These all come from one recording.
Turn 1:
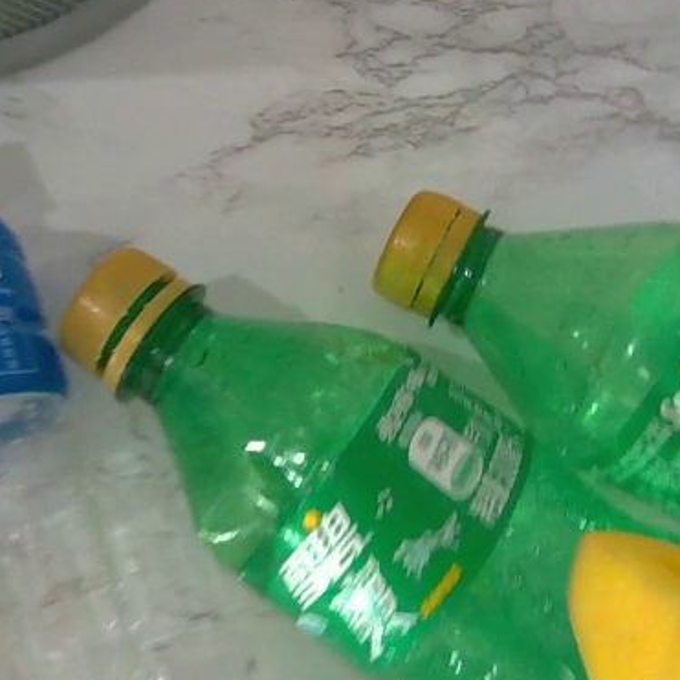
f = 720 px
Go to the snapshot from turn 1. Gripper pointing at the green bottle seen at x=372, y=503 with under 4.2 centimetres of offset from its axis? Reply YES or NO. YES
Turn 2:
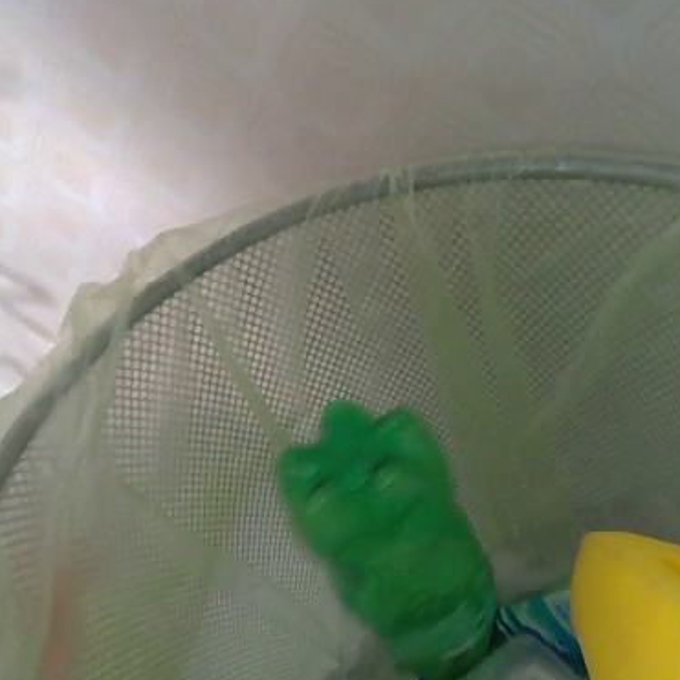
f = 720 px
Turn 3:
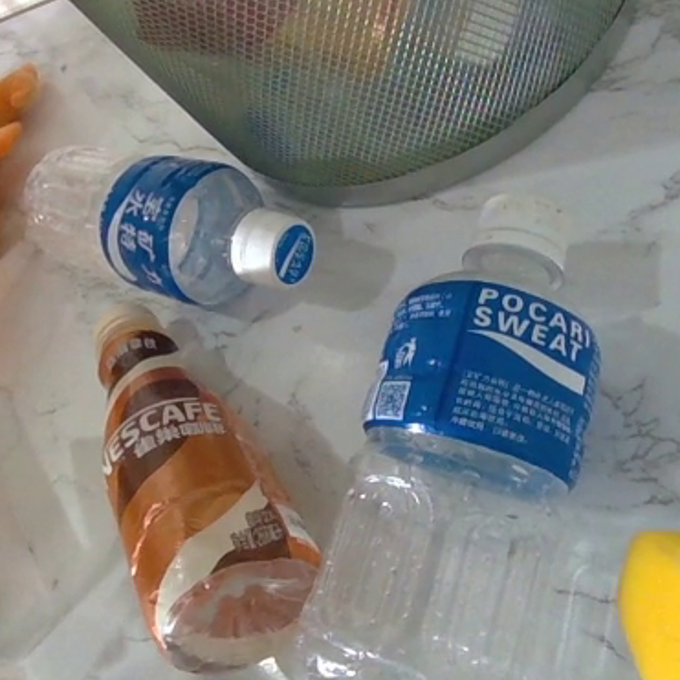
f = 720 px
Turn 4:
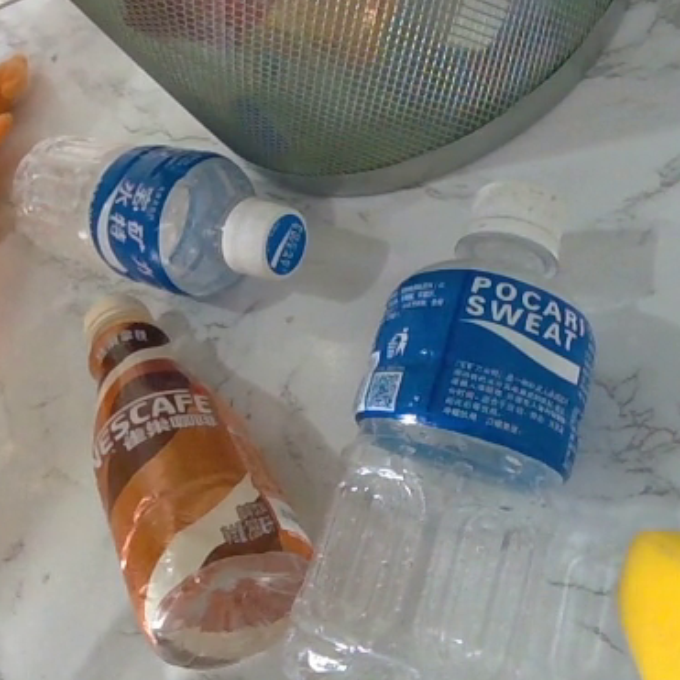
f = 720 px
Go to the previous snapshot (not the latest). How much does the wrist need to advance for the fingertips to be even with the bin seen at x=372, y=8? ~18 centimetres
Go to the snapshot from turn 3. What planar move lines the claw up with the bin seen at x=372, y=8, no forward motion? right: 3 centimetres, up: 6 centimetres
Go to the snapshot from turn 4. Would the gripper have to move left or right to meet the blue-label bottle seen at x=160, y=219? left
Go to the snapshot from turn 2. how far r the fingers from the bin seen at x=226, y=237 ~17 centimetres
